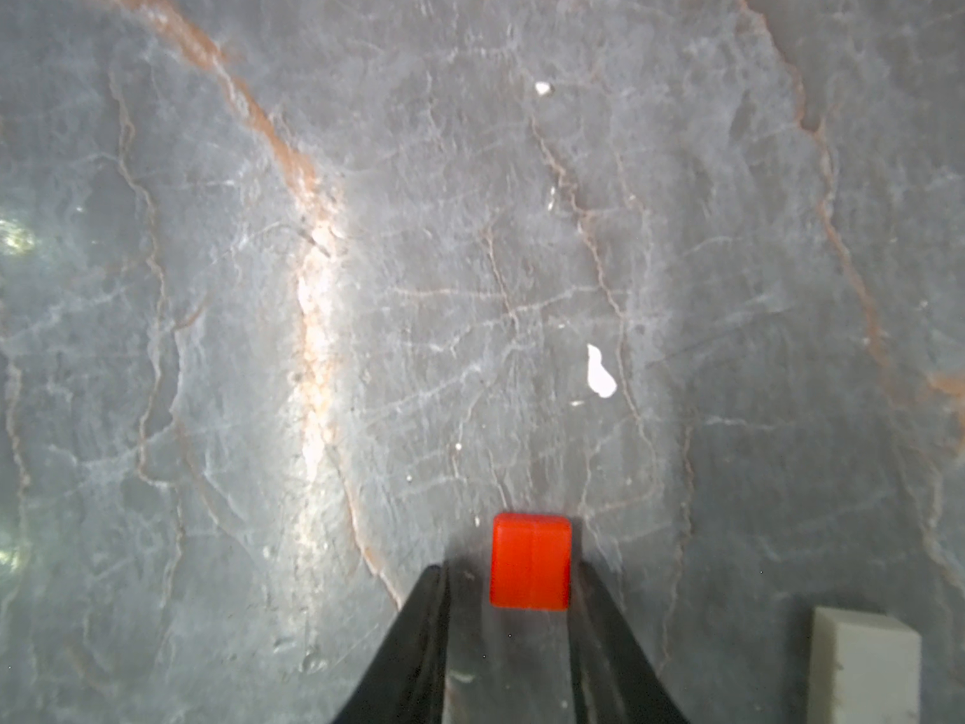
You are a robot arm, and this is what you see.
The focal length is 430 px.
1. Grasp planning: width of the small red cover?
My estimate is 1.7 centimeters.
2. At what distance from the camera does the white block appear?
Close to 8.9 centimeters.
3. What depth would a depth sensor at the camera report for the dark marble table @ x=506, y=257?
Looks like 10.1 centimeters.
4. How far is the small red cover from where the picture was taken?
It's about 9.2 centimeters away.
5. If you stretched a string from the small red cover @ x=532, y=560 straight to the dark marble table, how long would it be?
About 6.3 centimeters, straight-line.
